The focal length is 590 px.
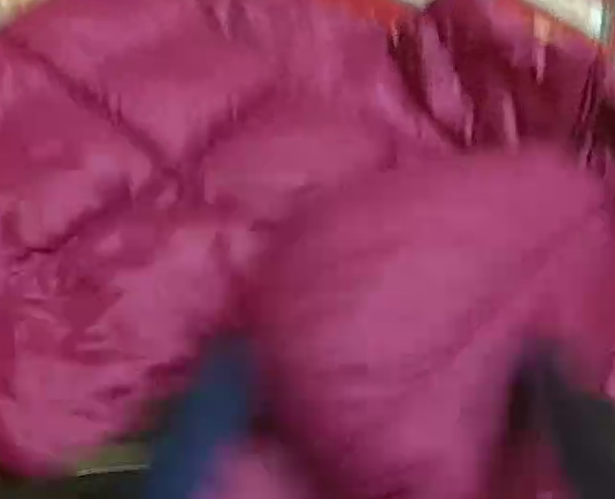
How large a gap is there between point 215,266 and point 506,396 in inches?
2.99

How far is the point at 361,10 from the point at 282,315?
0.748ft

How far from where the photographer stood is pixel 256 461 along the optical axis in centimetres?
12.0

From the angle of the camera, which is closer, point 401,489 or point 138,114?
point 401,489

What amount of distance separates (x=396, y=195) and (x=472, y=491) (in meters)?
0.071

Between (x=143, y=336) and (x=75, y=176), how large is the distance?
53 millimetres

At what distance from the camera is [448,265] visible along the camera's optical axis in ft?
0.428

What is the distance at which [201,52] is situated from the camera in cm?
19.9

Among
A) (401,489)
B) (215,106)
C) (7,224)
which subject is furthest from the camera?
(215,106)

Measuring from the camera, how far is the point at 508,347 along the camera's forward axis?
0.125 m

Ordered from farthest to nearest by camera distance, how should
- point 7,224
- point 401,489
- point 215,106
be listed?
point 215,106 > point 7,224 > point 401,489

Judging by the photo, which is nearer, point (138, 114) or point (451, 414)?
point (451, 414)

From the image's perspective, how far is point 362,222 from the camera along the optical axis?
0.451 feet

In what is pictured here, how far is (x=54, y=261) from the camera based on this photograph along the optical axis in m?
0.144

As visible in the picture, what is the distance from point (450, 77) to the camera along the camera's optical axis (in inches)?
9.10

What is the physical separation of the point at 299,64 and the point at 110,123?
82 millimetres

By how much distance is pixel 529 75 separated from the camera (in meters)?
0.216

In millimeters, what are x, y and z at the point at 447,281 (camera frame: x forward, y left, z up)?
(128, -30, -7)

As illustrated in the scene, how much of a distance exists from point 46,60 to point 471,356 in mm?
161

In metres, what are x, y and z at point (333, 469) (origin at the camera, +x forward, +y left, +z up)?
(0.113, -0.004, -0.044)

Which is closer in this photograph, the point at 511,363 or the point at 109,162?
the point at 511,363

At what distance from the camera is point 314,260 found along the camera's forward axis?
133 millimetres

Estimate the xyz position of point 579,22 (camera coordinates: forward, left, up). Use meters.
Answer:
(0.356, -0.184, 0.155)
